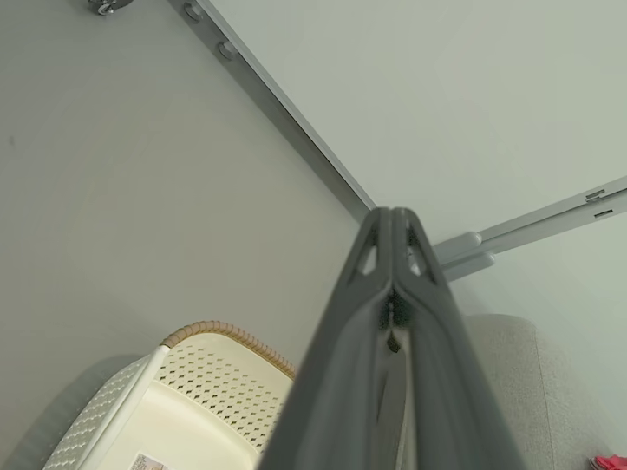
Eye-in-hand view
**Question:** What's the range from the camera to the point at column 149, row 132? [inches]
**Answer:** 25.8

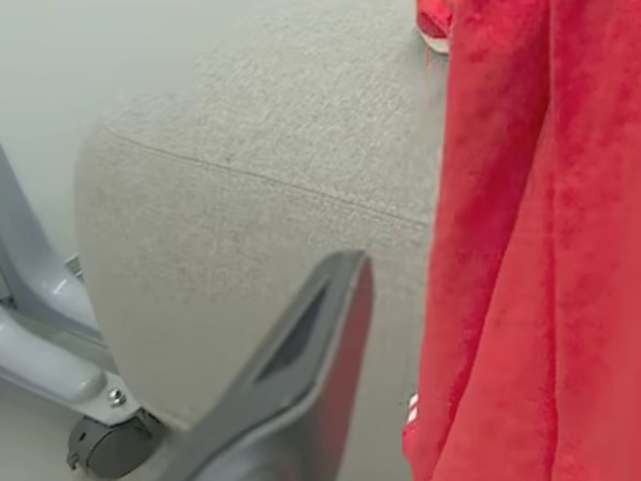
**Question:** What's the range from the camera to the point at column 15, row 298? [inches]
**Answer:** 32.8

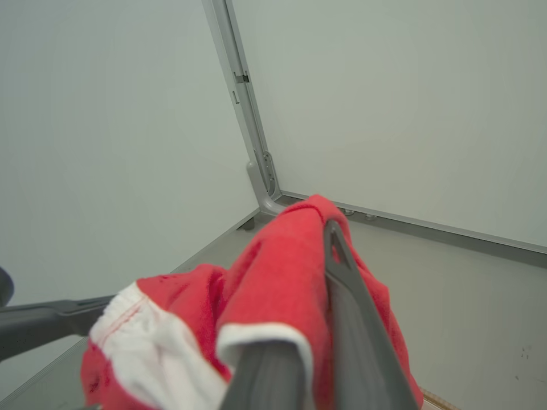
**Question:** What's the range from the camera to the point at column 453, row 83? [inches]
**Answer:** 21.5

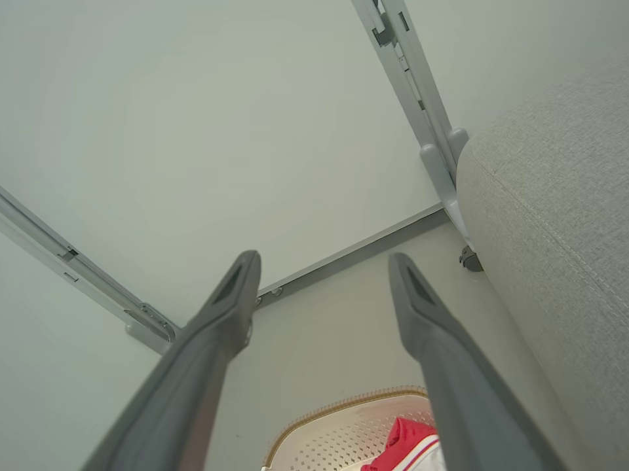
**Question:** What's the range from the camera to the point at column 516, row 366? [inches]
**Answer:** 20.6

